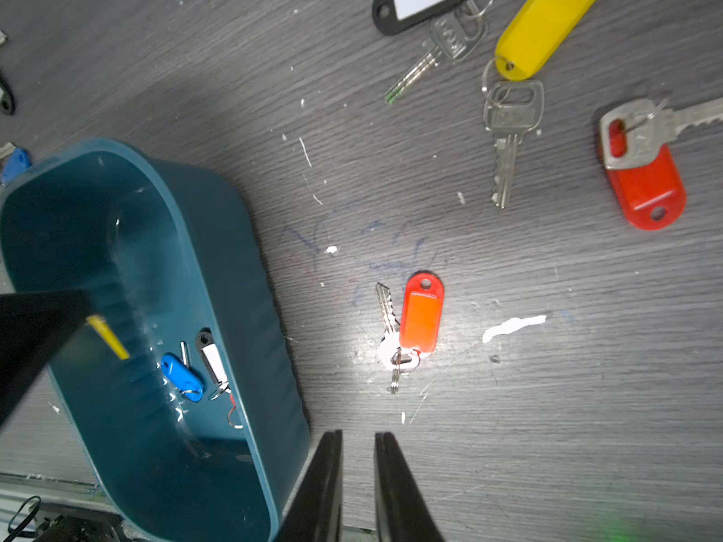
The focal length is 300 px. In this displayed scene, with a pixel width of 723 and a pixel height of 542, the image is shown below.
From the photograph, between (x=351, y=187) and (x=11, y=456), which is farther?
(x=11, y=456)

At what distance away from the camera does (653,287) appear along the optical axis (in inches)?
5.46

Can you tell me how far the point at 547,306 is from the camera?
15.7 centimetres

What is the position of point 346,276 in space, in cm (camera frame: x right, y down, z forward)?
(-0.9, 0.3, 19.5)

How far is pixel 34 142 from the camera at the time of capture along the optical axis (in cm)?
27.4

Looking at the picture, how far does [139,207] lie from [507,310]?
260mm

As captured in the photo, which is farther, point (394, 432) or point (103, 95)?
point (103, 95)

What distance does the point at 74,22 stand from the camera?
22.4 centimetres

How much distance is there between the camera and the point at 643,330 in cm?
14.4

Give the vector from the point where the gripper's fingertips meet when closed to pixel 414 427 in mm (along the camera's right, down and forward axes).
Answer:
(33, 48, 110)

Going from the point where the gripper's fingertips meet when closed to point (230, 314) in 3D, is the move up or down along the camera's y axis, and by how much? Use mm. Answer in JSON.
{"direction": "up", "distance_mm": 30}

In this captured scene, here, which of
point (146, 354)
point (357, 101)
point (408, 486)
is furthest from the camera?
point (146, 354)

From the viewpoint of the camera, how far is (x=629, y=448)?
159mm

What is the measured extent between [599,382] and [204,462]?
1.016ft

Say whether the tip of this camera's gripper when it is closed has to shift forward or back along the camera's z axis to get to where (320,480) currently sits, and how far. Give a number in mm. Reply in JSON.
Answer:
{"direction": "back", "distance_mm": 21}

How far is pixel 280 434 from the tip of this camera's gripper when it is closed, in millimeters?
113

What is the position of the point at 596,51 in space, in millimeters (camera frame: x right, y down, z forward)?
(99, -86, 126)

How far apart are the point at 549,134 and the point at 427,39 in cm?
7.2

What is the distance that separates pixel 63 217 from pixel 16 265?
0.123 feet

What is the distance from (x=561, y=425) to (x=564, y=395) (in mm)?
18

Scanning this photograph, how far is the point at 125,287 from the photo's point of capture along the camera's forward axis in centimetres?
25.0

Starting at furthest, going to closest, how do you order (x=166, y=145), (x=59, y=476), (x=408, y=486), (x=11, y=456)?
(x=11, y=456), (x=59, y=476), (x=166, y=145), (x=408, y=486)

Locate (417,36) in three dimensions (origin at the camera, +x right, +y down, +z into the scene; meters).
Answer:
(0.027, -0.107, 0.148)

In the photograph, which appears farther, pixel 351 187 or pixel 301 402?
pixel 301 402

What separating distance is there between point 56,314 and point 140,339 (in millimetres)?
94

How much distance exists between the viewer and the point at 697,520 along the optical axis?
15.6 cm

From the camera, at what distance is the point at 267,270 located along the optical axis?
8.51 inches
